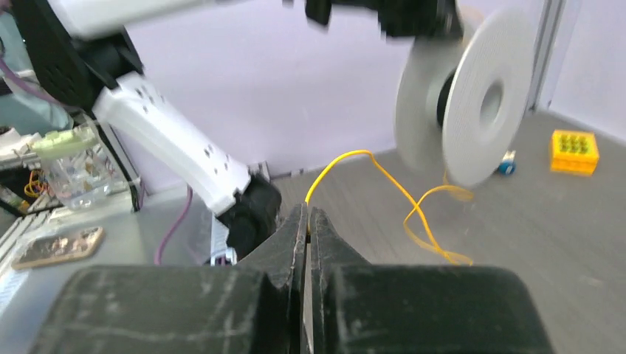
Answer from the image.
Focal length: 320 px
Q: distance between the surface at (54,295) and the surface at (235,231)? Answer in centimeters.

approximately 36.3 cm

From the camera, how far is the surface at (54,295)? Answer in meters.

approximately 0.526 m

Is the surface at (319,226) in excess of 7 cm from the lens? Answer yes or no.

yes

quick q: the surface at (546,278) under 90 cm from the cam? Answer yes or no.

yes

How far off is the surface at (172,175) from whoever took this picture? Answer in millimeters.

approximately 737 mm

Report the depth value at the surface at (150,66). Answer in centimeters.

approximately 62.0 cm

